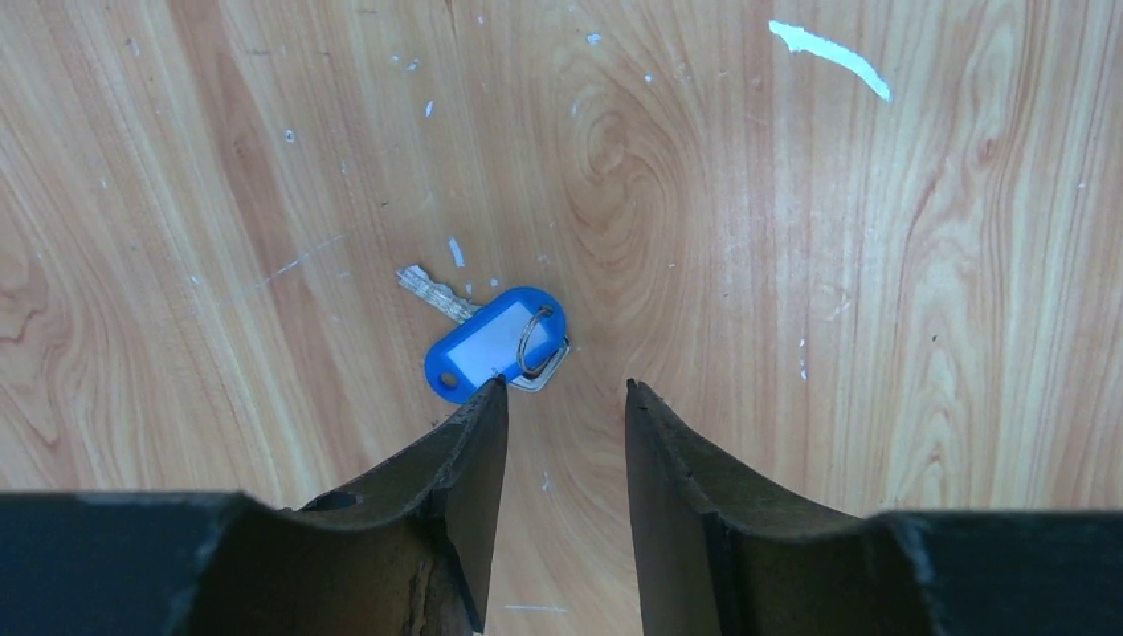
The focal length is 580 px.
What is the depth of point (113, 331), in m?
0.18
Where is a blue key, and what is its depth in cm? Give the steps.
Position in the image: (473, 354)
Edge pixels: (435, 390), (557, 303)
Span in the image = √((557 − 435)² + (390 − 303)²) = 150 px
Actual span ≈ 4.5 cm
Depth = focal length × actual span ÷ span in the image = 580 × 4.5 ÷ 150 = 17.4 cm
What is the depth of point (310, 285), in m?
0.17
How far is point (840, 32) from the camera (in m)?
0.13
